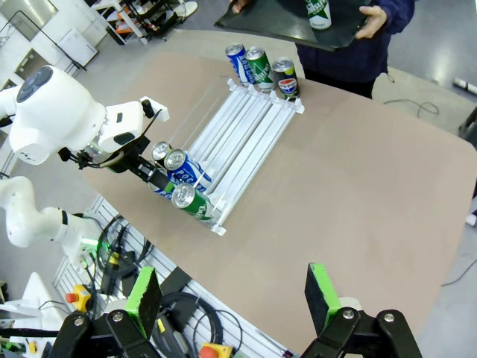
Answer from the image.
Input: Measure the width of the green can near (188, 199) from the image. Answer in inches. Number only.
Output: 2
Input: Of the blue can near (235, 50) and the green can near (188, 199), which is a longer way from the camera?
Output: blue can
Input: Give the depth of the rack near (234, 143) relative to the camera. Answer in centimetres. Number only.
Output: 69
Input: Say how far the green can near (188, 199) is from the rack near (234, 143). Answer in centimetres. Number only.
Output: 24
